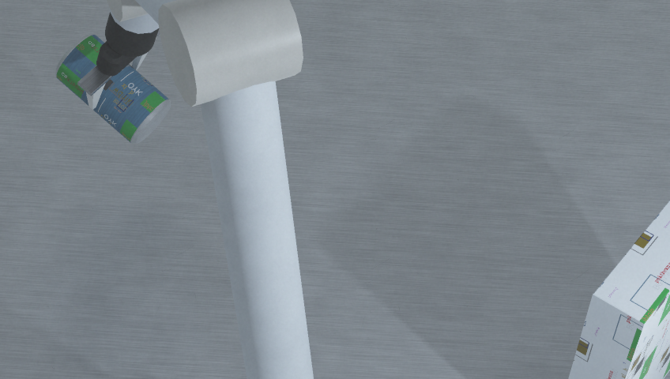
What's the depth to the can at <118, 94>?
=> 1.42 m
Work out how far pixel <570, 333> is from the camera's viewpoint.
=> 1.45 m
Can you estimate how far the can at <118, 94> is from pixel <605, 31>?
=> 0.74 m
